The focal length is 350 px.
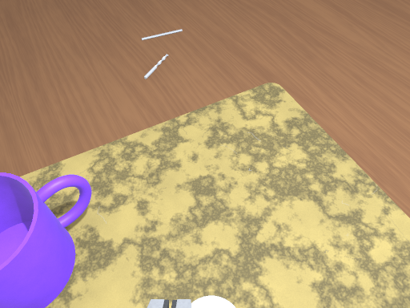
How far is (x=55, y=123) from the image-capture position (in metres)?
0.405

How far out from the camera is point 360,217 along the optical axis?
314 millimetres

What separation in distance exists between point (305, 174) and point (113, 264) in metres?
0.200

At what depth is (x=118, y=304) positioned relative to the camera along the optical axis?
0.276 metres

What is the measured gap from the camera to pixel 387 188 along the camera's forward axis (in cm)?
33.3

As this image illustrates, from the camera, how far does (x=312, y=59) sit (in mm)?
458

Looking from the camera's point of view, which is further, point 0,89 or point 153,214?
point 0,89

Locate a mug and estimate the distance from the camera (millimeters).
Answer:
(42,243), 246 millimeters

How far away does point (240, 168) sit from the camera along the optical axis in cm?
35.3

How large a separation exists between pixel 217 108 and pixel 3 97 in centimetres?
27.0

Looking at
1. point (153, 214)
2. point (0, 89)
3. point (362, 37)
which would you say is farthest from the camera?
point (362, 37)

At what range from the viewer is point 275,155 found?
0.362 metres

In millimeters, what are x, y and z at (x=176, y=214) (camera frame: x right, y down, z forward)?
(-27, 57, 324)

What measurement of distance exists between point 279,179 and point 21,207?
0.239 metres

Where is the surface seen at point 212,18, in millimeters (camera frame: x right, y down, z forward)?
(12, -206, 528)

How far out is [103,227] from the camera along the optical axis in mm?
318

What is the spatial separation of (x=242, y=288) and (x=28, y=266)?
0.161 metres

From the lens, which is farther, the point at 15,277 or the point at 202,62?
the point at 202,62
